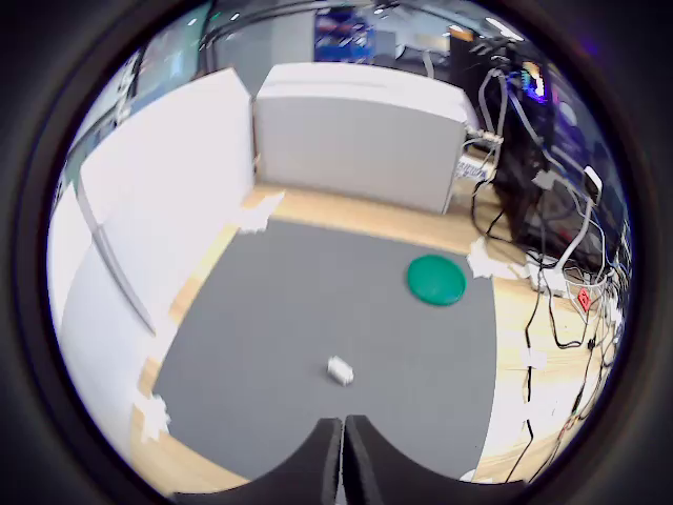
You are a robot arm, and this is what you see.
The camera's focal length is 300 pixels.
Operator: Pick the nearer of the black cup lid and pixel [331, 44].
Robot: Can't see any black cup lid.
